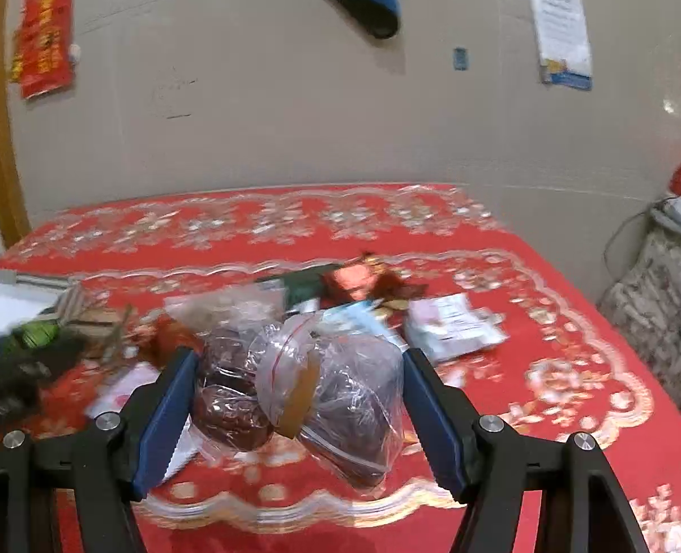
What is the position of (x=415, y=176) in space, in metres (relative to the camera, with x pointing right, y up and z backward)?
(0.157, 0.201, -0.683)

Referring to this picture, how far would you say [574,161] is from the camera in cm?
69.9

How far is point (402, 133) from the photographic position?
0.640 m

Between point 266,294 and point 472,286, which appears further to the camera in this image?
point 472,286

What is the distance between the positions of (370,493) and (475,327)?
5.70 inches

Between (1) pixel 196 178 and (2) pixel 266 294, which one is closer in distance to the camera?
(2) pixel 266 294

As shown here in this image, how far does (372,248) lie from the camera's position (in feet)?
1.330

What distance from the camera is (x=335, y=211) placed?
0.516 metres

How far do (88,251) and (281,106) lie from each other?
0.424 meters

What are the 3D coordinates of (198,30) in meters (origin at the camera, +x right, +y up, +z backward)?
(-0.251, 0.463, -0.494)

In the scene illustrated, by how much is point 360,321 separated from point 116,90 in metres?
0.666

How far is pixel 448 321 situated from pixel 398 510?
14.4cm

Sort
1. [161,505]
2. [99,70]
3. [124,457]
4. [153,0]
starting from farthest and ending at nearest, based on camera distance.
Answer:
1. [99,70]
2. [153,0]
3. [161,505]
4. [124,457]

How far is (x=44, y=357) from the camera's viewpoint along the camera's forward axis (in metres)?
0.119

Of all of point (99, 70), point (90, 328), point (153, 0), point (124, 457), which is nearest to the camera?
point (124, 457)

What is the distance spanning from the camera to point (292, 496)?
5.92 inches

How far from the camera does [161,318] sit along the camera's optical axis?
0.227m

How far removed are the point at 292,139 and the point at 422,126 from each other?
257mm

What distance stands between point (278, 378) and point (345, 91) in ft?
2.025

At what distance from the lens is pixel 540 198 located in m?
0.735

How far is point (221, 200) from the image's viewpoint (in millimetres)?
569

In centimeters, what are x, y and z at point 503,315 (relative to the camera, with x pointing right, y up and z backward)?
(14.7, -3.5, -28.7)
